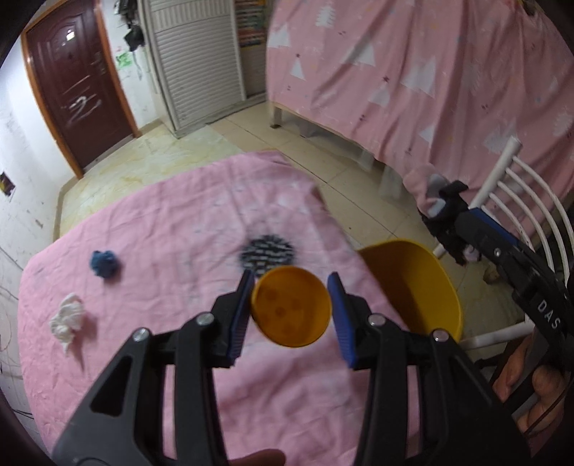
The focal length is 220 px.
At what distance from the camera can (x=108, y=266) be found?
184 mm

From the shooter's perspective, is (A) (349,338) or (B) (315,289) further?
(B) (315,289)

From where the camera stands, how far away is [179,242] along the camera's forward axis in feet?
0.712

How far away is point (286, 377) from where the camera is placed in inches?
5.56

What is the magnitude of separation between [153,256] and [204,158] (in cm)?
151.3

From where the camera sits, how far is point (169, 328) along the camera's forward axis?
0.539 ft

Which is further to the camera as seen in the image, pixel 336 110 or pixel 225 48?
pixel 225 48

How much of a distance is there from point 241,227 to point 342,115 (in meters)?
1.189

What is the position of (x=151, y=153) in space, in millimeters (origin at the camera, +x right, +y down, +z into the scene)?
(-1246, -655, 1628)

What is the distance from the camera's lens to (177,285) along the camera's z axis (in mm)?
190

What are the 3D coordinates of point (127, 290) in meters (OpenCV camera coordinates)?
(-0.176, 0.069, 0.183)

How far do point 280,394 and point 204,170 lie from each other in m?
0.269

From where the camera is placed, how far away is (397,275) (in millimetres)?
407

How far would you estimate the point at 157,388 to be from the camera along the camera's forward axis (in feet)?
0.165

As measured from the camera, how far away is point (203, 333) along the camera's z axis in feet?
0.228

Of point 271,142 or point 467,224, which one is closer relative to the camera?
point 467,224

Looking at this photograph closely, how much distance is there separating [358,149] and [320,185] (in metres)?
0.370

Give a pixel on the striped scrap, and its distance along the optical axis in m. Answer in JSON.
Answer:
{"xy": [267, 248], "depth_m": 0.214}
